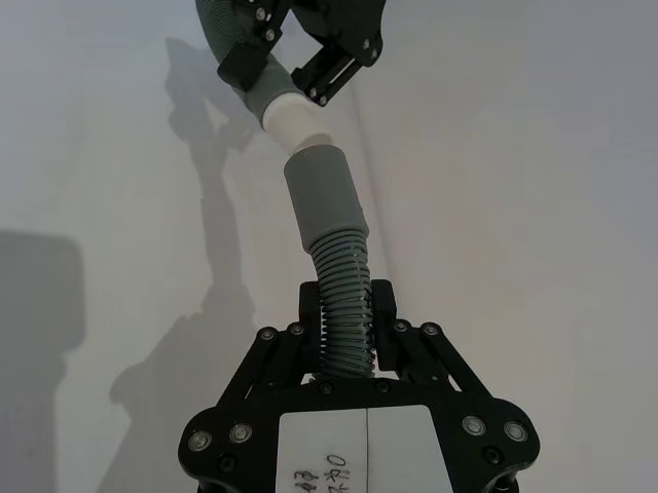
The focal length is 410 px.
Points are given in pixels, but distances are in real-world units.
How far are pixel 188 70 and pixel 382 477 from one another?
0.289 m

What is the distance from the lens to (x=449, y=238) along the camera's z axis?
0.508m

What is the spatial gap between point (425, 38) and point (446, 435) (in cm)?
61.1

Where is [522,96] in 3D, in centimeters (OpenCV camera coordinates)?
(23.4, -18.4, 48.9)

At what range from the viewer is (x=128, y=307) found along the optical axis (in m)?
0.200

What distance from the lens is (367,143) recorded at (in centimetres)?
61.1

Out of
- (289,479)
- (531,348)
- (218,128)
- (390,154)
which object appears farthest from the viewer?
(390,154)

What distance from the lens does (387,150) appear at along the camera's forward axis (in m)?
0.590

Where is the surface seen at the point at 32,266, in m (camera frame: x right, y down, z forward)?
(-0.127, 0.009, 0.170)

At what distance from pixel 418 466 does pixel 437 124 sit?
1.706 ft

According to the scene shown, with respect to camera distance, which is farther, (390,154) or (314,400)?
(390,154)

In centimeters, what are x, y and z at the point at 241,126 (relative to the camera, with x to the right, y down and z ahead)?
(-7.1, -9.4, 31.7)

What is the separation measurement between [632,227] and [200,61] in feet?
1.385

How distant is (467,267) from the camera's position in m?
0.485

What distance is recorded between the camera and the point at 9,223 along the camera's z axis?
0.552 feet

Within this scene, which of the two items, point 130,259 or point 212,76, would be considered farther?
point 212,76

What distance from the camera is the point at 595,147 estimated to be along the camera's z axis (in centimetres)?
42.8

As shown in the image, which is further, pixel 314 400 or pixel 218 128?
pixel 218 128

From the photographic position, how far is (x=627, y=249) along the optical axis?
0.390 metres

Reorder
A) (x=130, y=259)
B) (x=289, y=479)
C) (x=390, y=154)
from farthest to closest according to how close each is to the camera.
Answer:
(x=390, y=154), (x=130, y=259), (x=289, y=479)

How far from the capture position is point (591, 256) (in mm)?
406

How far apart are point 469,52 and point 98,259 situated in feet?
1.753

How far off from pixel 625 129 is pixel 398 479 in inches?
18.31
